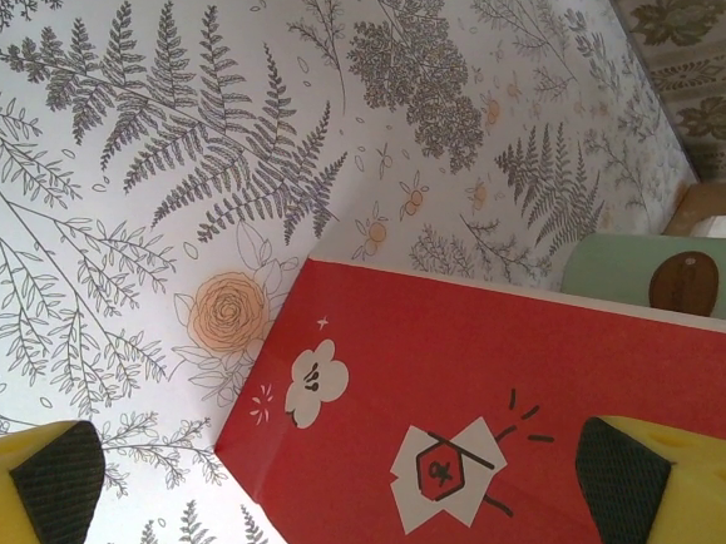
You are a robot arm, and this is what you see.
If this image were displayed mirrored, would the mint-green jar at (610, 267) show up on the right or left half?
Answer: Left
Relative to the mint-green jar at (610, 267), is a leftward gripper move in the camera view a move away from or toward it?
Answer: Away from
